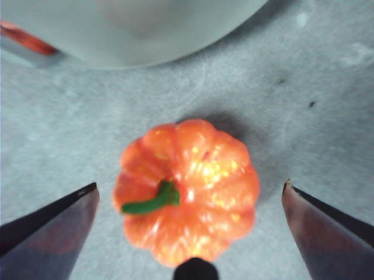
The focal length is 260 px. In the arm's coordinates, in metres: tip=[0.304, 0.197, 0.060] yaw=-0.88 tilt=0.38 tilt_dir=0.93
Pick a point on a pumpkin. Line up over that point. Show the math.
Pumpkin: at (187, 189)
Going straight down, the gripper lands at: (191, 189)
Offset right in the picture ≈ -0.002 m
Offset up in the picture ≈ -0.001 m
Picture right, in the arm's axes = (cos(yaw), sin(yaw)) = (cos(-0.88), sin(-0.88)) = (0.637, -0.771)
Picture up, in the arm's axes = (-sin(yaw), cos(yaw)) = (0.771, 0.637)
Move = offset right * picture right + offset up * picture up = -0.002 * (0.637, -0.771) + (-0.001) * (0.771, 0.637) = (-0.002, 0.001) m
New position = tip + move = (0.304, 0.197) + (-0.002, 0.001) = (0.302, 0.198) m
Distance to move = sqrt((-0.002)^2 + 0.001^2) = 0.002 m
Lined up before the move (within 0.02 m)? 0.002 < 0.02, so yes
